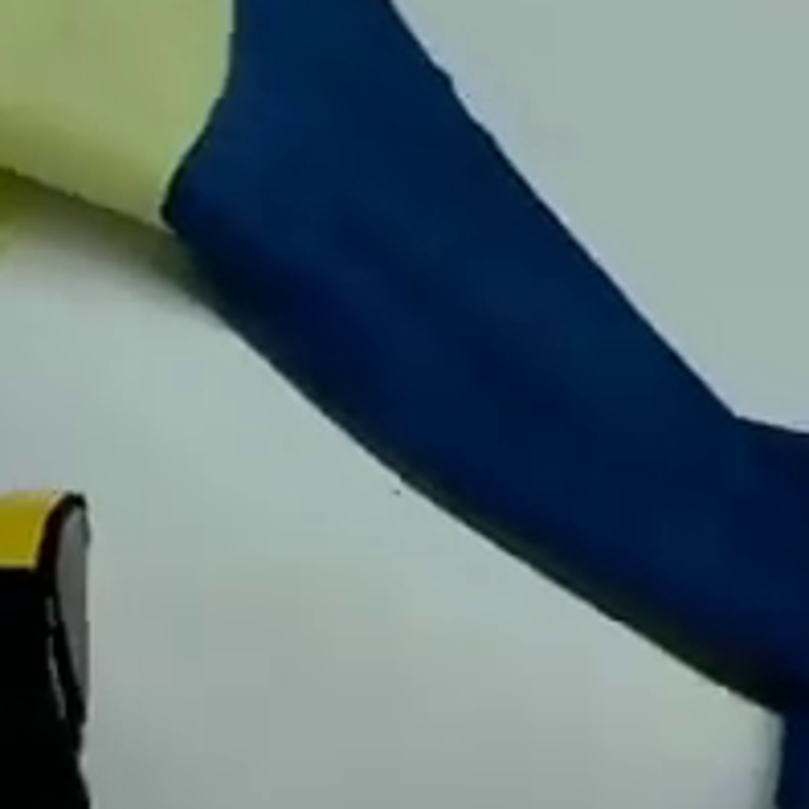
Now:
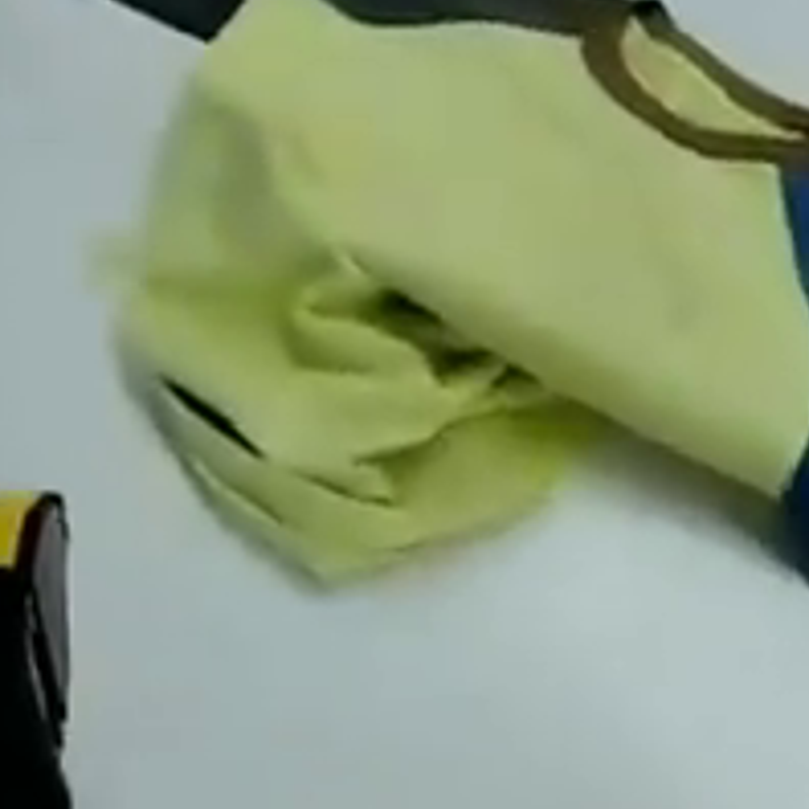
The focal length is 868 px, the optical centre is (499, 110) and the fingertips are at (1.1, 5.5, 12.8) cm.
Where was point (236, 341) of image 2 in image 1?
out of view
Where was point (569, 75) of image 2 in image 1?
out of view
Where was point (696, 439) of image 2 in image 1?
[97, 185]
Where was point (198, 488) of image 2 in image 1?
out of view
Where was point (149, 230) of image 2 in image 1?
out of view
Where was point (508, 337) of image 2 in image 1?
out of view
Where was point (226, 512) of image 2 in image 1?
out of view
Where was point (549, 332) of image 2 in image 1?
out of view
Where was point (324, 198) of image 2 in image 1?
out of view
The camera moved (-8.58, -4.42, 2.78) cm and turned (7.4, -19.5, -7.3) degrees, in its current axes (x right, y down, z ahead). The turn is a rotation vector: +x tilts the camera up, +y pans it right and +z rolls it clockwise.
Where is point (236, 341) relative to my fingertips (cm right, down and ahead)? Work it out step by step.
Match in image 1: out of view, so can't triangulate
Depth by eye ≈ 22.6 cm
Right of the camera ≈ -7.2 cm
Down from the camera ≈ 6.4 cm
Offset = (right, down, depth) − fingertips = (-7.2, 6.4, 22.6) − (1.1, 5.5, 12.8) = (-8.3, 0.9, 9.8) cm
Between the fingers? no
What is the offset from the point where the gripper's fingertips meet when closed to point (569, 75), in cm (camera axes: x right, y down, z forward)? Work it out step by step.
Match in image 1: out of view, so can't triangulate
Depth by eye ≈ 35.4 cm
Right of the camera = (x − centre x) × depth / focal length = (569 − 499) × 35.4 / 868 = 2.9 cm
Down from the camera = (y − centre y) × depth / focal length = (75 − 110) × 35.4 / 868 = -1.4 cm
Offset = (right, down, depth) − fingertips = (2.9, -1.4, 35.4) − (1.1, 5.5, 12.8) = (1.8, -6.9, 22.6) cm
Between the fingers? no
